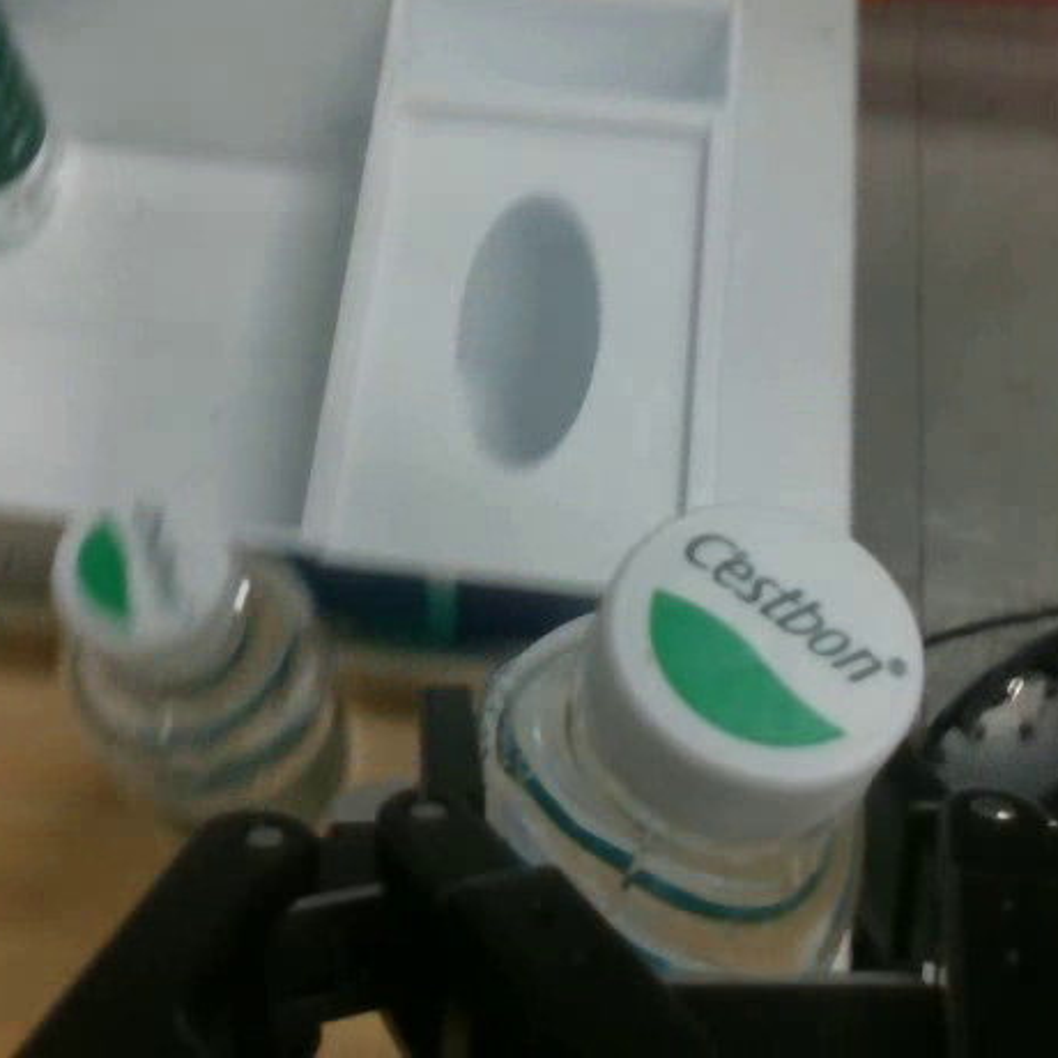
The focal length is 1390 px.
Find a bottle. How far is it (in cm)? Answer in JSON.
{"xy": [198, 672], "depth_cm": 25.9}
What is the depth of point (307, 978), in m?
0.128
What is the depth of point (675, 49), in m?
0.449
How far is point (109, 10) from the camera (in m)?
0.471
